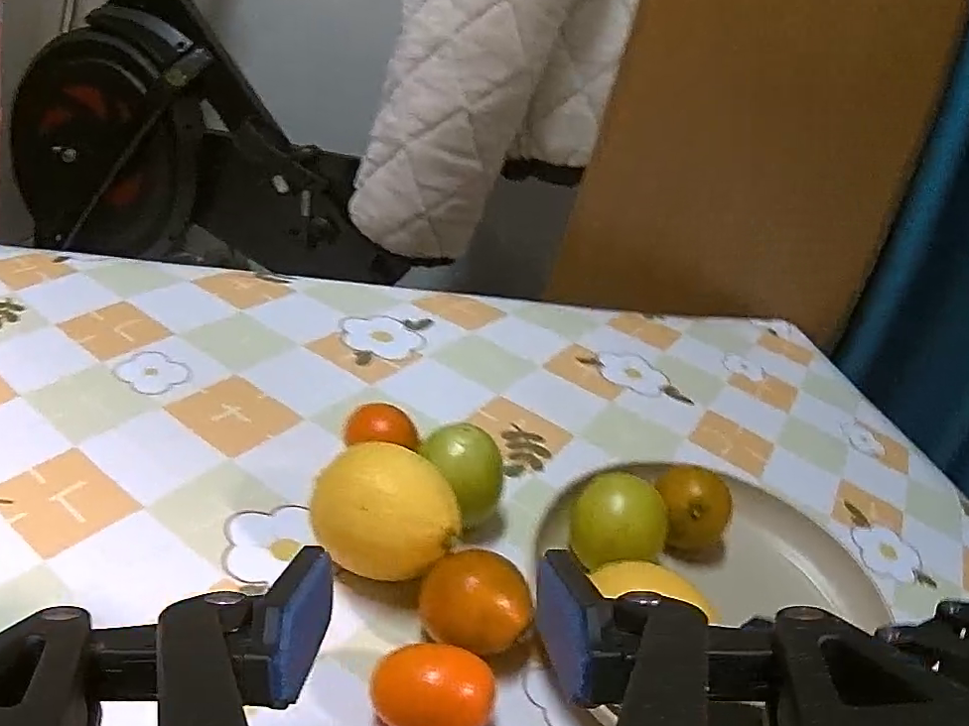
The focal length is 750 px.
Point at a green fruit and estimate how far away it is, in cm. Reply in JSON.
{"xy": [466, 471], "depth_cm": 32.9}
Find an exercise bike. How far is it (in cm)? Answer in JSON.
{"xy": [151, 117], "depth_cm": 110.7}
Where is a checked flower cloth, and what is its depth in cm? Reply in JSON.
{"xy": [52, 415], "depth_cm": 34.9}
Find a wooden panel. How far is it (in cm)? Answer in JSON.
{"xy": [796, 18], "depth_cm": 56.4}
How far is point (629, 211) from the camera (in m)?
0.708
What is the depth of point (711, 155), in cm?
65.5
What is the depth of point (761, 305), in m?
0.712
